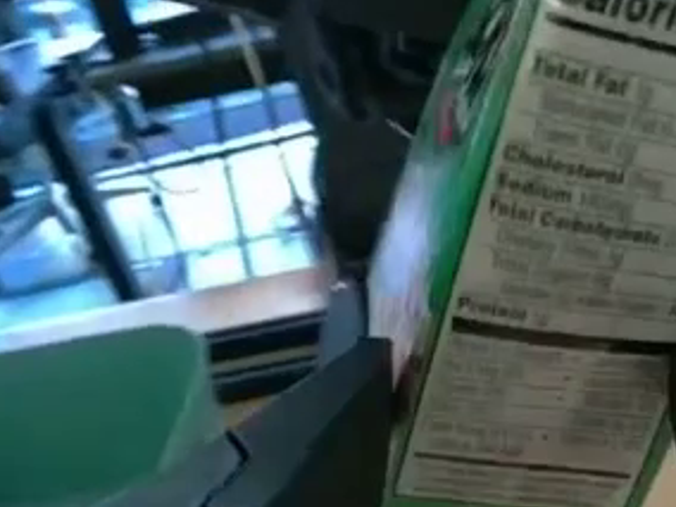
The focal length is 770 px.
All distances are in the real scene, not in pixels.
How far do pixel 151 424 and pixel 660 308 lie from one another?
1.475 feet

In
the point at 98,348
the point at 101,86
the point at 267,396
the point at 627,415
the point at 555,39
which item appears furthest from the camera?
the point at 101,86

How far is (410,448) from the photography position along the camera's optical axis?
0.110 m

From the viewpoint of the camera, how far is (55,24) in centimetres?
295.0

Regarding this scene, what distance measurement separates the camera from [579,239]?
0.094 metres

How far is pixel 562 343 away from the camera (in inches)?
3.97

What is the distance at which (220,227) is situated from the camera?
2.554 metres

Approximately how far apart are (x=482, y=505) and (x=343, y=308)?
495mm

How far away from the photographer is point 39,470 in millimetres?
533

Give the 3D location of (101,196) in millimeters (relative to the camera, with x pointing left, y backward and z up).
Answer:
(660, -2317, 164)

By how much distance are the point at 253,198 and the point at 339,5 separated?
8.021ft

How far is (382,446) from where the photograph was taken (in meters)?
0.097

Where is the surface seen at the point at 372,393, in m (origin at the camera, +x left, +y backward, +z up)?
(-0.004, -0.090, -0.016)

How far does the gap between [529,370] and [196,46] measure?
0.930m

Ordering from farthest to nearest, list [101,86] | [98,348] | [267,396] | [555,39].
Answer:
[101,86] → [267,396] → [98,348] → [555,39]

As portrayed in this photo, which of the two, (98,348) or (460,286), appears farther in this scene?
(98,348)

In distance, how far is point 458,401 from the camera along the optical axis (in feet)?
0.348

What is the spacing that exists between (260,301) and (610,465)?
591 millimetres

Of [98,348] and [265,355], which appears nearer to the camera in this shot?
[98,348]

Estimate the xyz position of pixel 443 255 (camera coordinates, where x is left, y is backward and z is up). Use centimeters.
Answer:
(-1.4, -9.9, 0.0)

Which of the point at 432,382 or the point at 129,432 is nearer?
the point at 432,382

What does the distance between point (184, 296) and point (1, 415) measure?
9.60 inches

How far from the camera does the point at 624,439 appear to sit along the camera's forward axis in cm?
10.6
